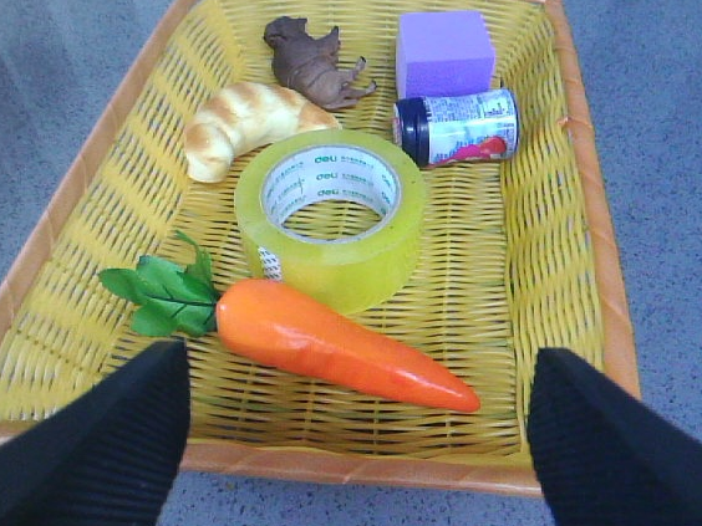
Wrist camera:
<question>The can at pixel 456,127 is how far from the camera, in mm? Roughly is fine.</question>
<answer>393 millimetres</answer>
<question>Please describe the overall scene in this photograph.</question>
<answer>A yellow woven basket with an orange rim rests on a speckled grey surface. It holds an orange carrot with green leaves, a roll of clear yellowish tape, a croissant-shaped item, a brown animal figure, a purple block and a small container with a dark cap. Two dark gripper fingers are visible at the lower edges of the view.</answer>
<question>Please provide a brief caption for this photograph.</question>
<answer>Assorted items in a yellow woven basket</answer>
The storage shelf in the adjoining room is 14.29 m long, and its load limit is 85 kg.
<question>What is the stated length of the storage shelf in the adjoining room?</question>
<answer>The stated length of the storage shelf is 14.29 m.</answer>
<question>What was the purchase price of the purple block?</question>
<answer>The photo cannot show that.</answer>
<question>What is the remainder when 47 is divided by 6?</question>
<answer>The remainder is 5.</answer>
